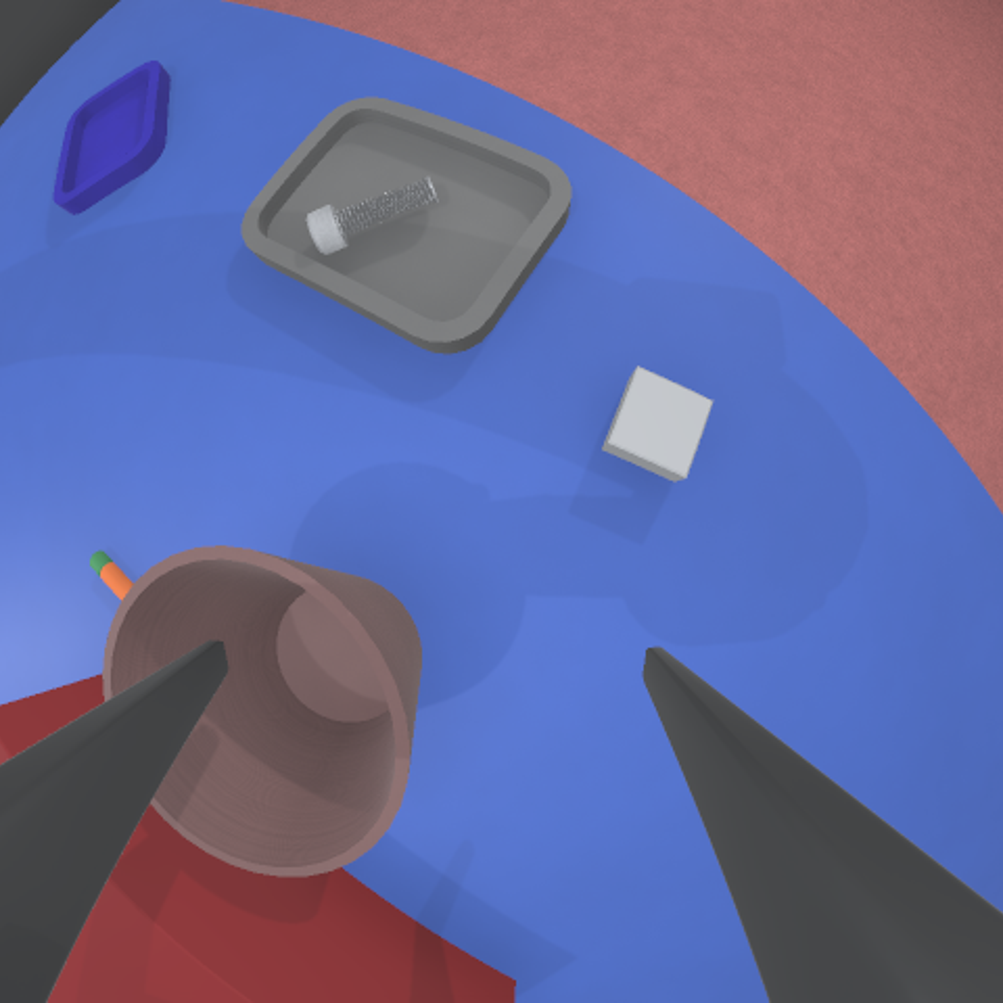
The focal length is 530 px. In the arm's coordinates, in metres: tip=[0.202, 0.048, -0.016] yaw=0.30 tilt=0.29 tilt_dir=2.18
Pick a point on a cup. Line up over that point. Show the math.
Cup: pixel (278, 705)
Where the gripper would land: (460, 620)
Offset right in the image ~ -0.064 m
Offset up in the image ~ -0.031 m
Image right, in the arm's axes = (cos(yaw), sin(yaw)) = (cos(0.30), sin(0.30)) = (0.955, 0.296)
Image up, in the arm's axes = (-sin(yaw), cos(yaw)) = (-0.296, 0.955)
Move = offset right * image right + offset up * image up = -0.064 * (0.955, 0.296) + (-0.031) * (-0.296, 0.955) = (-0.052, -0.049) m
New position = tip + move = (0.202, 0.048) + (-0.052, -0.049) = (0.150, -0.001) m
Length of the move = sqrt((-0.052)**2 + (-0.049)**2) = 0.071 m
Lined up already (within 0.02 m)? 0.071 >= 0.02, so no
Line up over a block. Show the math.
Block: pixel (659, 425)
Where the gripper would land: (460, 620)
Offset right in the image ~ 0.067 m
Offset up in the image ~ 0.066 m
Image right, in the arm's axes = (cos(yaw), sin(yaw)) = (cos(0.30), sin(0.30)) = (0.955, 0.296)
Image up, in the arm's axes = (-sin(yaw), cos(yaw)) = (-0.296, 0.955)
Move = offset right * image right + offset up * image up = 0.067 * (0.955, 0.296) + 0.066 * (-0.296, 0.955) = (0.044, 0.083) m
New position = tip + move = (0.202, 0.048) + (0.044, 0.083) = (0.246, 0.131) m
Length of the move = sqrt(0.044**2 + 0.083**2) = 0.094 m
Lined up already (within 0.02 m)? 0.094 >= 0.02, so no
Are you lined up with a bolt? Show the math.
Bolt: pixel (347, 220)
Where the gripper would land: (460, 620)
Offset right in the image ~ -0.042 m
Offset up in the image ~ 0.148 m
Image right, in the arm's axes = (cos(yaw), sin(yaw)) = (cos(0.30), sin(0.30)) = (0.955, 0.296)
Image up, in the arm's axes = (-sin(yaw), cos(yaw)) = (-0.296, 0.955)
Move = offset right * image right + offset up * image up = -0.042 * (0.955, 0.296) + 0.148 * (-0.296, 0.955) = (-0.084, 0.129) m
New position = tip + move = (0.202, 0.048) + (-0.084, 0.129) = (0.118, 0.177) m
Length of the move = sqrt((-0.084)**2 + 0.129**2) = 0.154 m
Lined up (within 0.02 m)? 0.154 >= 0.02, so no
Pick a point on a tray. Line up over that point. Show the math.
Tray: pixel (418, 241)
Where the gripper would land: (460, 620)
Offset right in the image ~ -0.017 m
Offset up in the image ~ 0.142 m
Image right, in the arm's axes = (cos(yaw), sin(yaw)) = (cos(0.30), sin(0.30)) = (0.955, 0.296)
Image up, in the arm's axes = (-sin(yaw), cos(yaw)) = (-0.296, 0.955)
Move = offset right * image right + offset up * image up = -0.017 * (0.955, 0.296) + 0.142 * (-0.296, 0.955) = (-0.058, 0.131) m
New position = tip + move = (0.202, 0.048) + (-0.058, 0.131) = (0.144, 0.179) m
Length of the move = sqrt((-0.058)**2 + 0.131**2) = 0.143 m
Lined up already (within 0.02 m)? 0.143 >= 0.02, so no
